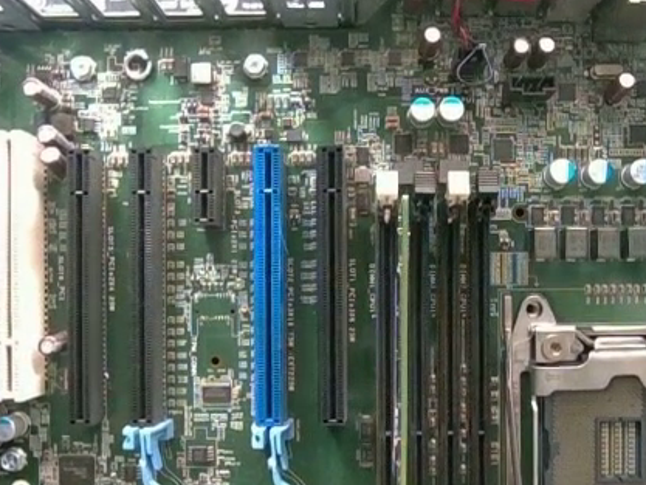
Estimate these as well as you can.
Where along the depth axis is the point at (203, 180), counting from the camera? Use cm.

20.4 centimeters

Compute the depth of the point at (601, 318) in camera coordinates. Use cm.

19.7 centimeters

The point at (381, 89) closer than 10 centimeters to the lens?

no

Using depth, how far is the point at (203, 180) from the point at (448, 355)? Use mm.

99 millimeters

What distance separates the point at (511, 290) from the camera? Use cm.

20.0 centimeters

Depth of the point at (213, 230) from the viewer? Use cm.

21.0 centimeters

